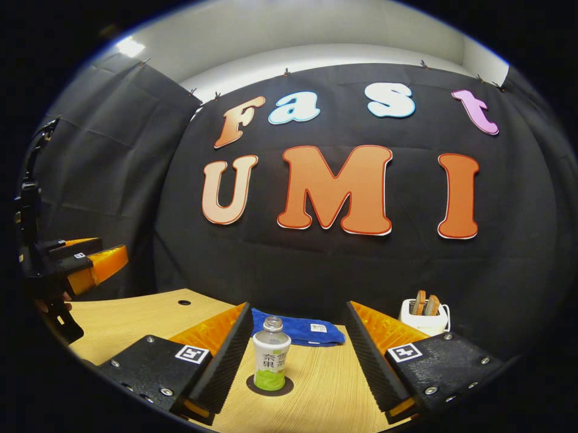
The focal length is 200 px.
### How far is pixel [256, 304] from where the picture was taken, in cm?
64.0

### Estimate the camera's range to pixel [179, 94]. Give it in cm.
97.8

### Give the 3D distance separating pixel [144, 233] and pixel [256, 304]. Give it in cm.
73.7

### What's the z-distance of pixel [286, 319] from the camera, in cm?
57.1

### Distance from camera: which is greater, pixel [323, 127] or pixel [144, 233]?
pixel [144, 233]

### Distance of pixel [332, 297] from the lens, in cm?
54.2

